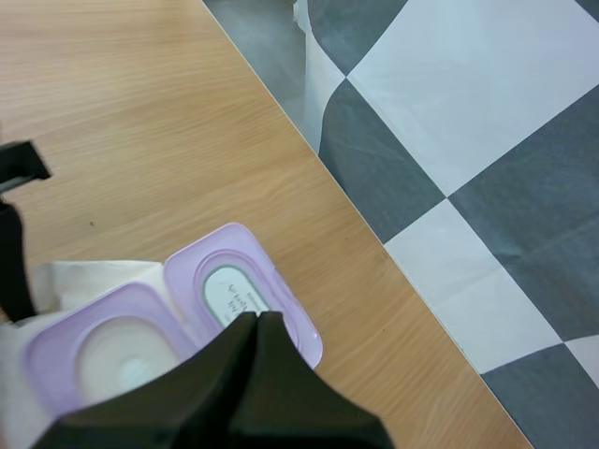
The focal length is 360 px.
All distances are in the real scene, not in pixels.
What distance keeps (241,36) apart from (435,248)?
0.378 meters

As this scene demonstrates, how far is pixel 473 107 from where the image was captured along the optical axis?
301mm

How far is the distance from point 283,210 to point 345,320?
12.0 centimetres

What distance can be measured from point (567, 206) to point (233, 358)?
295 mm

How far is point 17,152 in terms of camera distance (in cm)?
16.4

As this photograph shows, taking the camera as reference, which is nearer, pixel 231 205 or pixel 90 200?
pixel 90 200

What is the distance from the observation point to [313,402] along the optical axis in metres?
0.061

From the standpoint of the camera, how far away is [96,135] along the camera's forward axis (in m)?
0.320

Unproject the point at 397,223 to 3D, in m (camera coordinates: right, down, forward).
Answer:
(0.097, -0.005, 0.368)

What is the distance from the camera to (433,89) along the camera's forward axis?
1.040 ft

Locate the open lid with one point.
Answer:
(234, 281)

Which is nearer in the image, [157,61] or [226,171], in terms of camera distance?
[226,171]

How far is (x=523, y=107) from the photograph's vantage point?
0.908ft

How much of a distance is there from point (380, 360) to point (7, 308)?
268 mm

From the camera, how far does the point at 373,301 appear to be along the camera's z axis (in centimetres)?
34.4

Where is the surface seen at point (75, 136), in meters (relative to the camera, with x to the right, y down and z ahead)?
(-0.197, -0.080, 0.312)

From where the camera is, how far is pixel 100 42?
0.367 metres

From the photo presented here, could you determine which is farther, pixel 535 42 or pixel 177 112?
pixel 177 112
